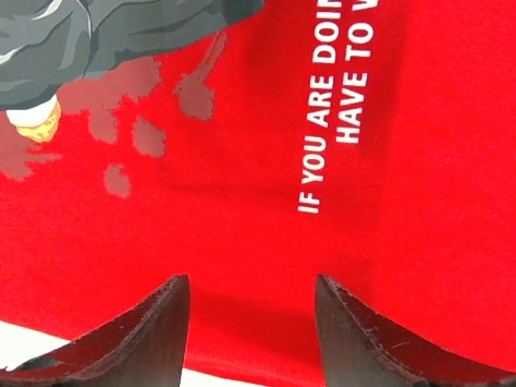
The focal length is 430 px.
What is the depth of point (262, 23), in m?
0.16
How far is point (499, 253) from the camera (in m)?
0.17
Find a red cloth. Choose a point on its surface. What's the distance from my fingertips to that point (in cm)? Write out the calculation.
Where the fingertips would meet: at (250, 286), depth ≈ 14.9 cm
Red cloth: at (456, 224), depth ≈ 16.6 cm
Forward = object depth − fingertip depth = 16.6 − 14.9 = 1.7 cm
Right of the fingertips ≈ 8.1 cm
Down from the fingertips ≈ -2.3 cm
Total distance = √(forward² + right² + down²) = √(1.7² + 8.1² + (-2.3)²) = 8.6 cm
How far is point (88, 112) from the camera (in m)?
0.20
